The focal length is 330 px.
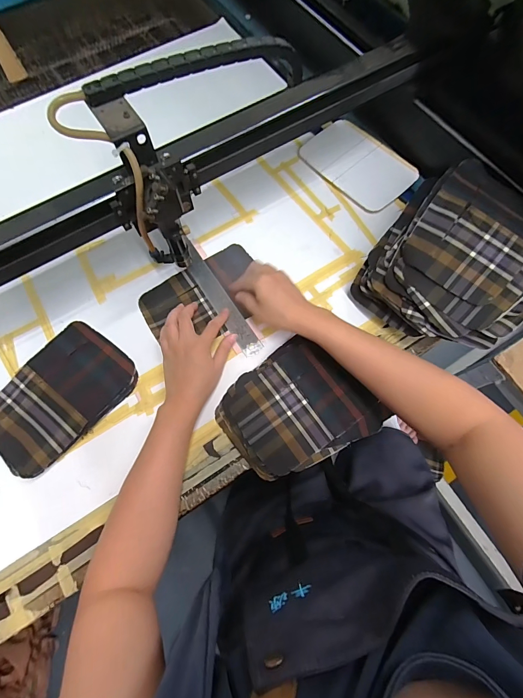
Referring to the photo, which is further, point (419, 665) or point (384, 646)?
point (384, 646)

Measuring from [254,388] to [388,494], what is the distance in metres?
0.29

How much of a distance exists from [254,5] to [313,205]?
1.815 ft

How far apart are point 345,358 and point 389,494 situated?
0.892 feet

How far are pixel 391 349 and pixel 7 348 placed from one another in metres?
0.55

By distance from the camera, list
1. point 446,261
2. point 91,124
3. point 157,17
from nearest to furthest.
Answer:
point 91,124 → point 446,261 → point 157,17

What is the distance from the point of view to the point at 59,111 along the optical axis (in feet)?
1.19

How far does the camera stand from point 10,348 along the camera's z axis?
1.657ft

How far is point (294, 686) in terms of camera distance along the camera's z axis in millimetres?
218

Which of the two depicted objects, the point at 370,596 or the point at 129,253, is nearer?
the point at 370,596

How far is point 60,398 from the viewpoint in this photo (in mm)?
465

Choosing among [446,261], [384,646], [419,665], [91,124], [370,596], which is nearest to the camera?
[419,665]

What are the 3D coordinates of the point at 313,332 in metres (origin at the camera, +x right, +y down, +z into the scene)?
(0.066, -0.021, 0.425)

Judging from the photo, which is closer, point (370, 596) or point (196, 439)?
point (370, 596)

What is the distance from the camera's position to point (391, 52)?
0.48 metres

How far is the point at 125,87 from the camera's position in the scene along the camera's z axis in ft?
1.21

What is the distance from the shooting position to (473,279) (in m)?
0.42

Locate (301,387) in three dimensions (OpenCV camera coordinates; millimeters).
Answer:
(56, 54, 470)

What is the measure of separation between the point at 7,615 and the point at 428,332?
629 mm

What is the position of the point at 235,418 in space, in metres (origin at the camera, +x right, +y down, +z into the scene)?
(-0.037, 0.096, 0.462)

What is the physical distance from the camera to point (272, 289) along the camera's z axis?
44.7 cm

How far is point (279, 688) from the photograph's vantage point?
21.8cm

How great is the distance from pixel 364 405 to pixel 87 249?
513 millimetres
